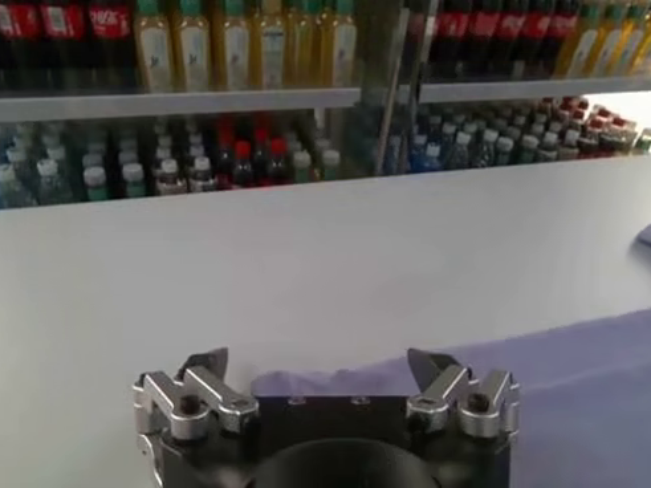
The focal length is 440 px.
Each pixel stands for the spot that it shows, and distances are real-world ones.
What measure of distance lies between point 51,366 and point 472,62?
104.2cm

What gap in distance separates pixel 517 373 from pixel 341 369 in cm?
10.0

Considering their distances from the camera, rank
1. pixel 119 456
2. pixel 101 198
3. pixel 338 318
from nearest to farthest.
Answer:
1. pixel 119 456
2. pixel 338 318
3. pixel 101 198

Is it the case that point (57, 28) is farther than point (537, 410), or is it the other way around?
point (57, 28)

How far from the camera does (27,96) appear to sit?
716mm

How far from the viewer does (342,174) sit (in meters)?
1.030

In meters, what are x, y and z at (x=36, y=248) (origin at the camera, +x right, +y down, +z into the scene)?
(-0.203, 0.003, 0.292)

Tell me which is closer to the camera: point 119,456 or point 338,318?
point 119,456

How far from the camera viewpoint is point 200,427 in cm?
15.0

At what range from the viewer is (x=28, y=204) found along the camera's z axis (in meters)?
0.800

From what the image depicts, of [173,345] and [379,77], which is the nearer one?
[173,345]

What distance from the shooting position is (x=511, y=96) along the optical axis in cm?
106.5

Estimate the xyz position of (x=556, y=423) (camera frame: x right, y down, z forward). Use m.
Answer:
(0.116, 0.091, 0.227)

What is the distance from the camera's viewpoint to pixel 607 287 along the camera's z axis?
12.86 inches

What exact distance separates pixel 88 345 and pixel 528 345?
25.6 cm

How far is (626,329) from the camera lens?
0.291 m

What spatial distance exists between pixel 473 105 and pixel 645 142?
0.497 metres

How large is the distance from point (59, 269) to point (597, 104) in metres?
1.673

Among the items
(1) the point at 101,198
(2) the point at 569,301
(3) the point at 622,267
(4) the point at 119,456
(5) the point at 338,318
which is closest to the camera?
(4) the point at 119,456

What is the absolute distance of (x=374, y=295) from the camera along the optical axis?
29.2cm

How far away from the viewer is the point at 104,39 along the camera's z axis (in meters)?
0.728

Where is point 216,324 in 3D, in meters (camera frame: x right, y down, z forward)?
(-0.065, 0.048, 0.256)

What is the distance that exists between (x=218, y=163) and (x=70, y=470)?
2.684ft
